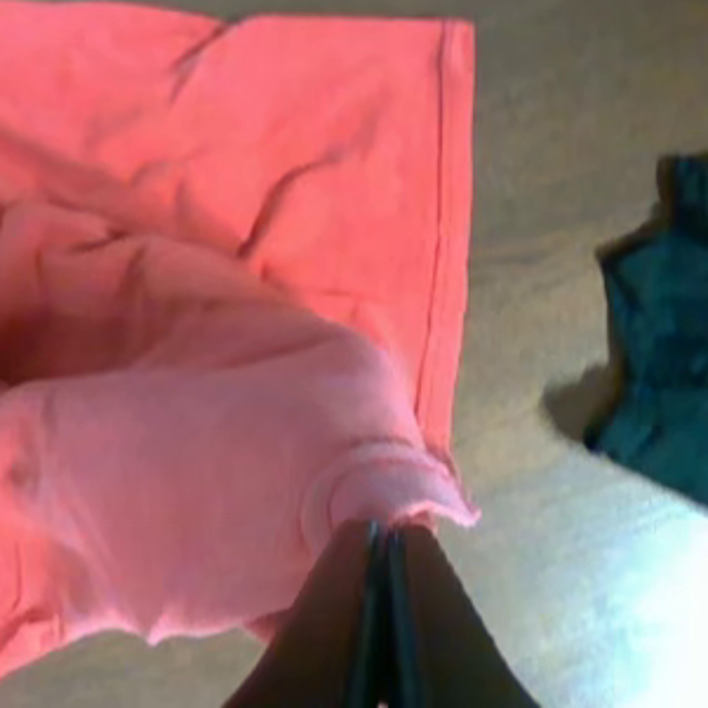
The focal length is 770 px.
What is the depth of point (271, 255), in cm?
40.1
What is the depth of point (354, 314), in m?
0.399
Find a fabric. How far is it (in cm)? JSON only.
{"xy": [50, 238], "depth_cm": 38.8}
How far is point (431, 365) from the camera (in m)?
0.395
